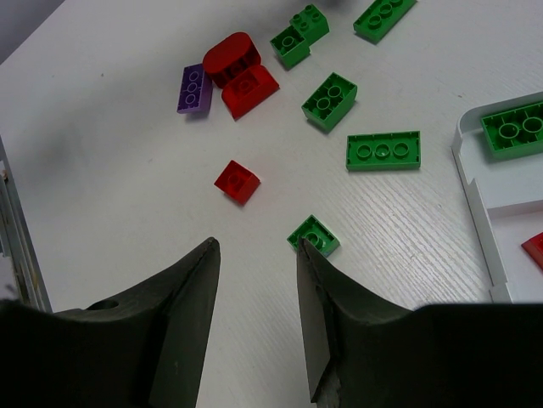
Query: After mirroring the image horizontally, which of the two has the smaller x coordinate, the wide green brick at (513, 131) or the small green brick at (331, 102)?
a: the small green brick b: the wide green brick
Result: b
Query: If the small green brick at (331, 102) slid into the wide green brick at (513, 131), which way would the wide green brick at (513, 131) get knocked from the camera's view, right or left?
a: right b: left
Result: a
